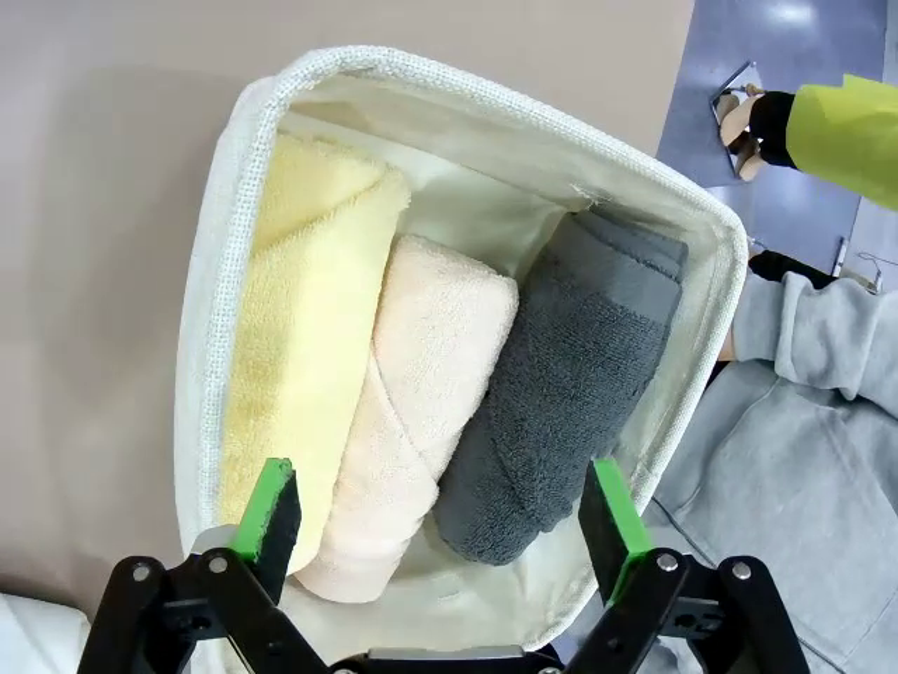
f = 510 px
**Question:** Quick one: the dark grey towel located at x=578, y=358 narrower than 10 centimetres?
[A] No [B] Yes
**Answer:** B

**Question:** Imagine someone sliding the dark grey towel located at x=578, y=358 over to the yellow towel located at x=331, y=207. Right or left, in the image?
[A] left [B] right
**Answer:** A

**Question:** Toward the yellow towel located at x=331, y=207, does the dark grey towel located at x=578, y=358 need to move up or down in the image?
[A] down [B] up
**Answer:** B

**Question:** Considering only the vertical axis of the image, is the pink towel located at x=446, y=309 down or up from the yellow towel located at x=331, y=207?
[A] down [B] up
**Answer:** A

